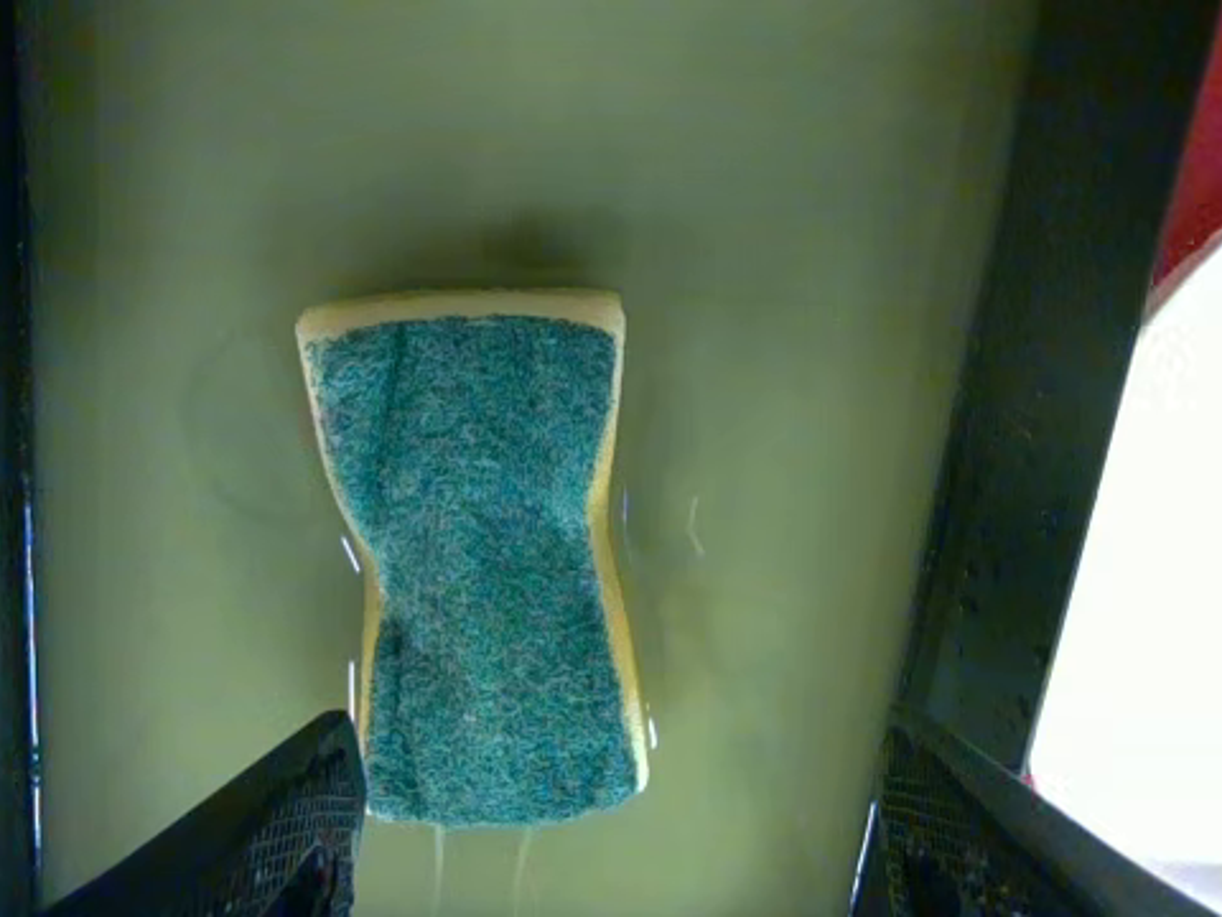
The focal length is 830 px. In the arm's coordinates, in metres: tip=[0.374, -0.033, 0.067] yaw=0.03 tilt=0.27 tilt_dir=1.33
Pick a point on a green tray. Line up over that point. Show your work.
Green tray: at (803, 383)
Going straight down, the gripper lands at: (600, 600)
Offset right in the image ≈ 0.040 m
Offset up in the image ≈ 0.036 m
Image right, in the arm's axes = (cos(yaw), sin(yaw)) = (cos(0.03), sin(0.03)) = (1.000, 0.030)
Image up, in the arm's axes = (-sin(yaw), cos(yaw)) = (-0.030, 1.000)
Move = offset right * image right + offset up * image up = 0.040 * (1.000, 0.030) + 0.036 * (-0.030, 1.000) = (0.039, 0.037) m
New position = tip + move = (0.374, -0.033) + (0.039, 0.037) = (0.413, 0.004) m
Distance to move = sqrt(0.039^2 + 0.037^2) = 0.054 m
Already lined up (within 0.02 m)? 0.054 >= 0.02, so no
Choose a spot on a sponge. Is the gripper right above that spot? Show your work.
Sponge: at (484, 546)
Going straight down, the gripper lands at: (600, 600)
Offset right in the image ≈ -0.020 m
Offset up in the image ≈ 0.011 m
Image right, in the arm's axes = (cos(yaw), sin(yaw)) = (cos(0.03), sin(0.03)) = (1.000, 0.030)
Image up, in the arm's axes = (-sin(yaw), cos(yaw)) = (-0.030, 1.000)
Move = offset right * image right + offset up * image up = -0.020 * (1.000, 0.030) + 0.011 * (-0.030, 1.000) = (-0.020, 0.010) m
New position = tip + move = (0.374, -0.033) + (-0.020, 0.010) = (0.354, -0.023) m
Distance to move = sqrt((-0.020)^2 + 0.010^2) = 0.022 m
Lined up (within 0.02 m)? 0.022 >= 0.02, so no
